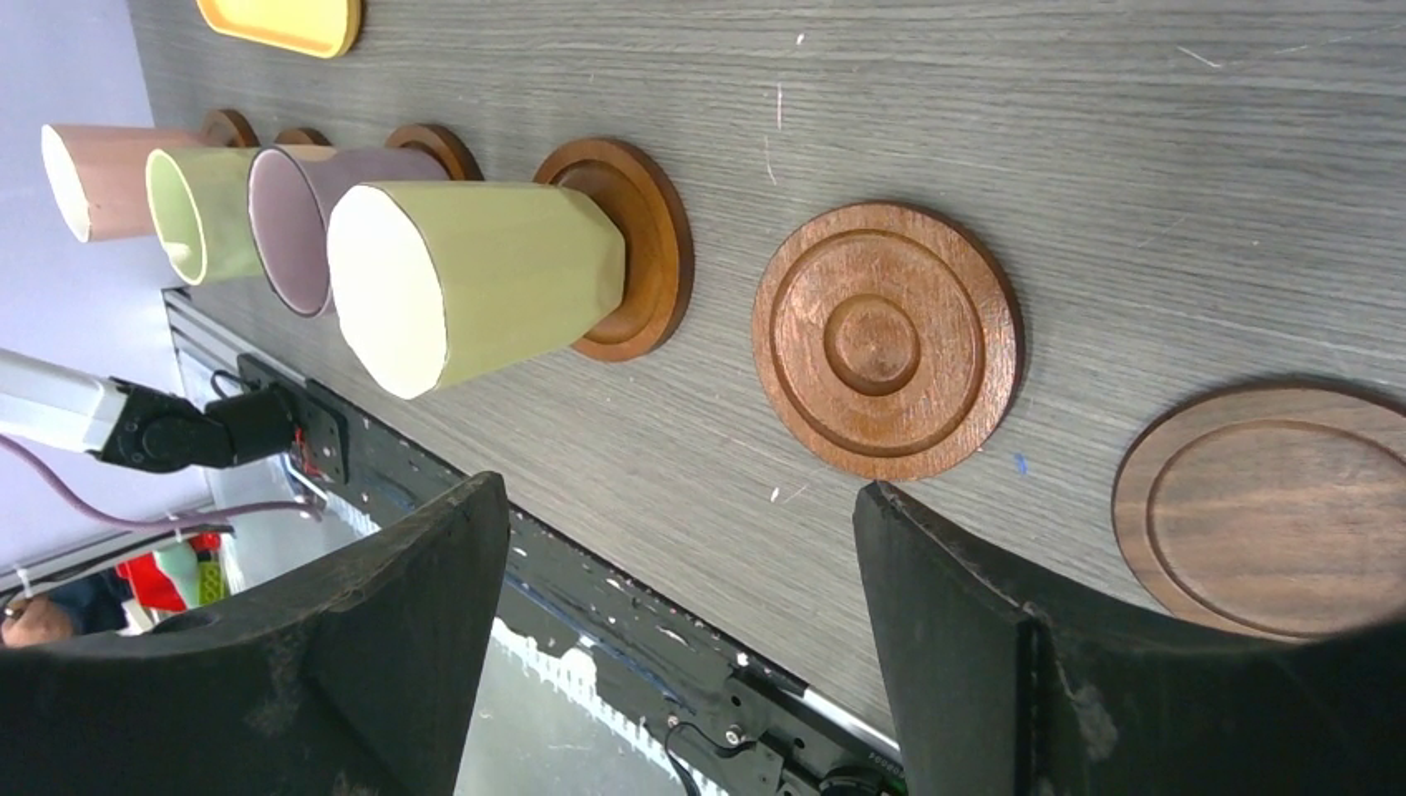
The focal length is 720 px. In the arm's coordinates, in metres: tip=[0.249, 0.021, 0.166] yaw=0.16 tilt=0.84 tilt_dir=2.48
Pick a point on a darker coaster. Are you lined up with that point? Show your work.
Darker coaster: pixel (597, 166)
Spot straight below the gripper: (933, 358)
Error right in the image ≈ -0.166 m
Error up in the image ≈ 0.069 m
Image right, in the arm's axes = (cos(yaw), sin(yaw)) = (cos(0.16), sin(0.16)) = (0.987, 0.159)
Image up, in the arm's axes = (-sin(yaw), cos(yaw)) = (-0.159, 0.987)
Move = error right × image right + error up × image up = -0.166 × (0.987, 0.159) + 0.069 × (-0.159, 0.987) = (-0.175, 0.042) m
Target = tip + move = (0.249, 0.021) + (-0.175, 0.042) = (0.074, 0.063) m
Distance to move = √((-0.175)² + 0.042²) = 0.180 m
Lined up (within 0.02 m)? 0.180 ≥ 0.02, so no
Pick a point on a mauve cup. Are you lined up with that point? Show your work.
Mauve cup: pixel (300, 174)
Spot straight below the gripper: (933, 358)
Error right in the image ≈ -0.293 m
Error up in the image ≈ 0.068 m
Image right, in the arm's axes = (cos(yaw), sin(yaw)) = (cos(0.16), sin(0.16)) = (0.987, 0.159)
Image up, in the arm's axes = (-sin(yaw), cos(yaw)) = (-0.159, 0.987)
Move = error right × image right + error up × image up = -0.293 × (0.987, 0.159) + 0.068 × (-0.159, 0.987) = (-0.300, 0.021) m
Target = tip + move = (0.249, 0.021) + (-0.300, 0.021) = (-0.051, 0.042) m
Distance to move = √((-0.300)² + 0.021²) = 0.301 m
Lined up (within 0.02 m)? 0.301 ≥ 0.02, so no
